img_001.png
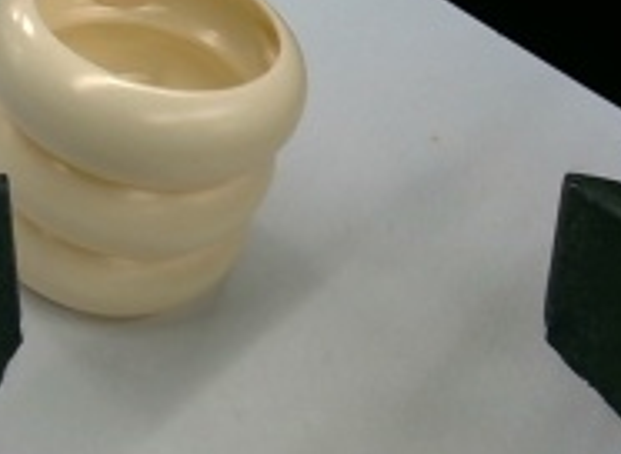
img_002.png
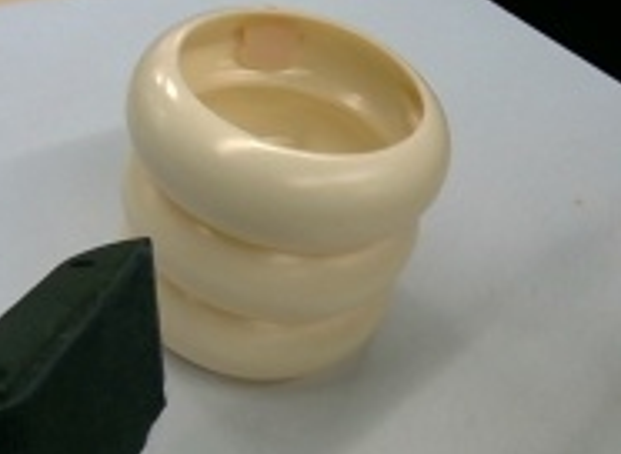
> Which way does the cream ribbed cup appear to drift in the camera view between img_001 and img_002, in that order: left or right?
right
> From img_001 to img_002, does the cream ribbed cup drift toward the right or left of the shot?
right
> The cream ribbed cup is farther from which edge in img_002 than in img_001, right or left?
left
